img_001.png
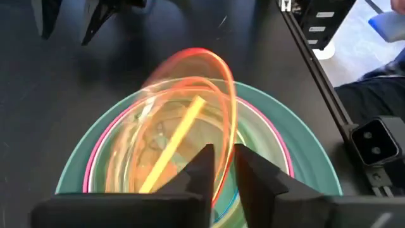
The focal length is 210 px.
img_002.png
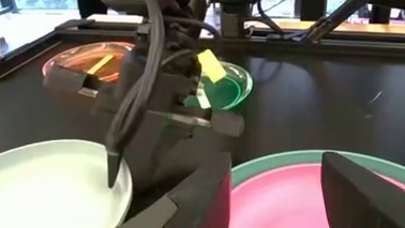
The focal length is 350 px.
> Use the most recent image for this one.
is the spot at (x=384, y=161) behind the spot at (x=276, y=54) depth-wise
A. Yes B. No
B
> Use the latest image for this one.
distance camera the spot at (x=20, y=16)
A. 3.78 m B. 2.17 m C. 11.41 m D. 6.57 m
A
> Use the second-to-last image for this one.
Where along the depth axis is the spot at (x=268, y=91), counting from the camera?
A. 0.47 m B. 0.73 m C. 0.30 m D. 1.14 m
C
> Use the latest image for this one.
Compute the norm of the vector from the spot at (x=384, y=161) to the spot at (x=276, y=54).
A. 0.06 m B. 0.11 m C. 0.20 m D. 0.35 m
D
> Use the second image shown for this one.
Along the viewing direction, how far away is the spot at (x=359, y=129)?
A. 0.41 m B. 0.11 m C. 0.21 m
A
